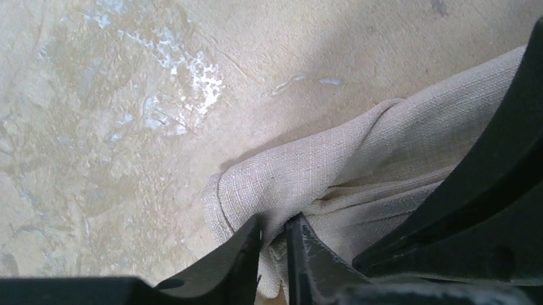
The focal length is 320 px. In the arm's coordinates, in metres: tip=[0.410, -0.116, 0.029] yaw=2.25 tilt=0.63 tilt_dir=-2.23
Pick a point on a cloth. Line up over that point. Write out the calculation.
Cloth: at (354, 175)
Going straight down, the gripper lands at: (277, 219)
Offset right in the picture ≈ 0.034 m
Offset up in the picture ≈ 0.021 m
Picture right, in the arm's axes = (cos(yaw), sin(yaw)) = (cos(2.25), sin(2.25)) = (-0.628, 0.778)
Picture up, in the arm's axes = (-sin(yaw), cos(yaw)) = (-0.778, -0.628)
Move = offset right × picture right + offset up × picture up = 0.034 × (-0.628, 0.778) + 0.021 × (-0.778, -0.628) = (-0.038, 0.013) m
New position = tip + move = (0.410, -0.116) + (-0.038, 0.013) = (0.372, -0.103) m
Length of the move = √((-0.038)² + 0.013²) = 0.040 m
Lined up already (within 0.02 m)? 0.040 ≥ 0.02, so no
